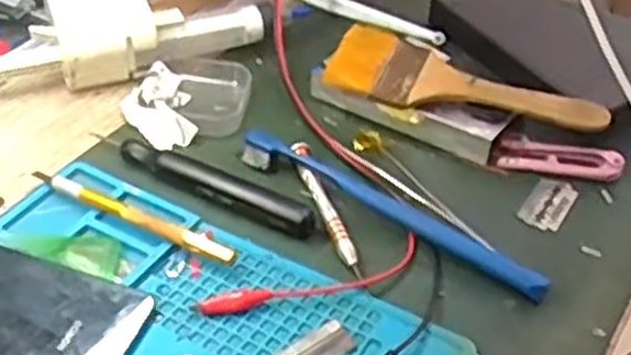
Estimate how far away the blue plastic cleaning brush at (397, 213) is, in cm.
44.8
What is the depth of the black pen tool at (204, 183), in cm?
46.2
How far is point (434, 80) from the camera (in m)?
0.486
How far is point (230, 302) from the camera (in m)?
0.393
